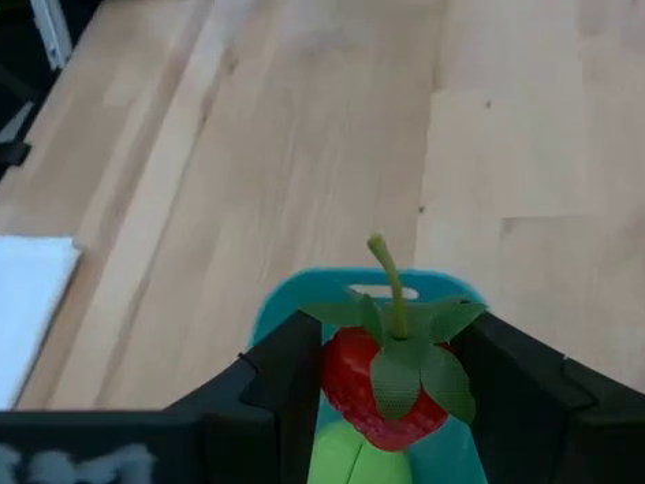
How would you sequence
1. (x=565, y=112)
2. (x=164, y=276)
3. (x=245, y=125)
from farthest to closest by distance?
(x=245, y=125), (x=164, y=276), (x=565, y=112)

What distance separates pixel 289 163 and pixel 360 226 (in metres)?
0.08

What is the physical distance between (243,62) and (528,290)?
30.6cm

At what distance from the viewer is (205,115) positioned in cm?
37.8

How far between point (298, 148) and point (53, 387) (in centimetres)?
23.4

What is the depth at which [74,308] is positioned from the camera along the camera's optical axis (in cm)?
33.2

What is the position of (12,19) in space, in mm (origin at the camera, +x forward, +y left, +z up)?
(622, 422, 303)

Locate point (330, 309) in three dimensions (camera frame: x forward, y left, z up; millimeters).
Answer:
(99, -2, -15)

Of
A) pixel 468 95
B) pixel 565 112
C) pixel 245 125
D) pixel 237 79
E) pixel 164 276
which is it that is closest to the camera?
pixel 565 112

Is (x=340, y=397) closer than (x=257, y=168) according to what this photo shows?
Yes

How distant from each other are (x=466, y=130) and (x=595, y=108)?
0.07 meters

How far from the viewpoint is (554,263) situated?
8.63 inches

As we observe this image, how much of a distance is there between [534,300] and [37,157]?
459 mm

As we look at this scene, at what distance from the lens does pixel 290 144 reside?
12.87 inches

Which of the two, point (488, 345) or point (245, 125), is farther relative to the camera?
point (245, 125)

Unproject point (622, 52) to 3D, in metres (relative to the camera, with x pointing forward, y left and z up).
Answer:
(0.258, -0.182, 0.115)

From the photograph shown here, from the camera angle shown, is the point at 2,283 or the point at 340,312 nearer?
the point at 340,312

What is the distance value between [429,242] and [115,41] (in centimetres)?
43.6

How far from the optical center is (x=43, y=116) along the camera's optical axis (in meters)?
0.48

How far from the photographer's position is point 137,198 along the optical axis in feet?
1.19

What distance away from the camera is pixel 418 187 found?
0.883 feet

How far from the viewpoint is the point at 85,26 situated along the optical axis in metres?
0.54

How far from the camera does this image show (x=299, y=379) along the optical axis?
72mm
